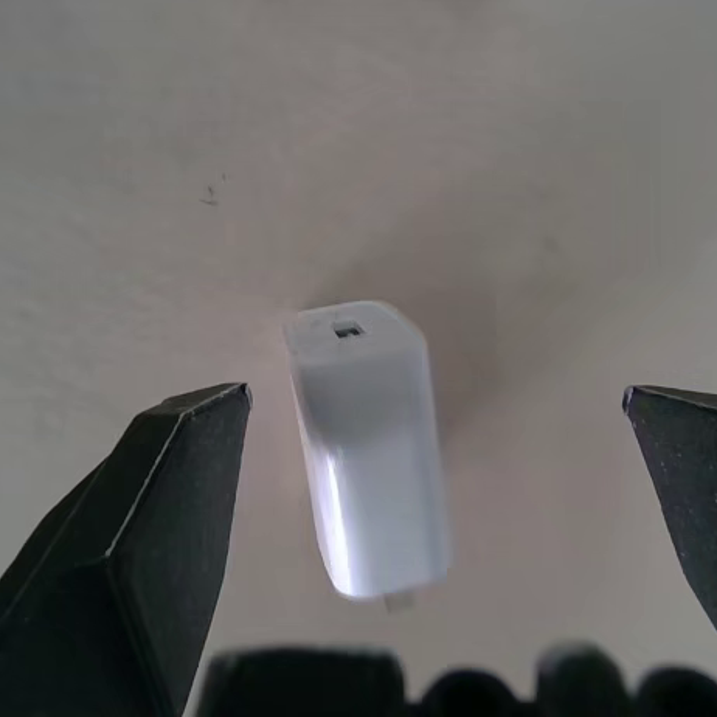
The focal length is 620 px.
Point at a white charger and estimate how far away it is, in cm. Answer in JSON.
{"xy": [365, 446], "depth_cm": 10.4}
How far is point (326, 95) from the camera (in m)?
0.12
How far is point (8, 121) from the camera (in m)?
0.11
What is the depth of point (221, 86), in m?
0.12
